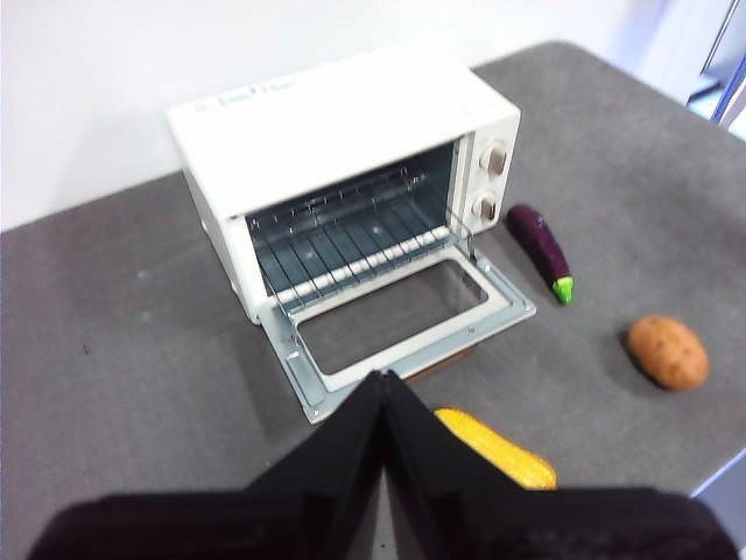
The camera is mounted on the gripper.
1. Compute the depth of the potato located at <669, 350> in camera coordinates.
58.1 centimetres
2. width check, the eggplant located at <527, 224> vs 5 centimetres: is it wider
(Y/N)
N
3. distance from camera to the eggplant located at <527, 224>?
71.6 centimetres
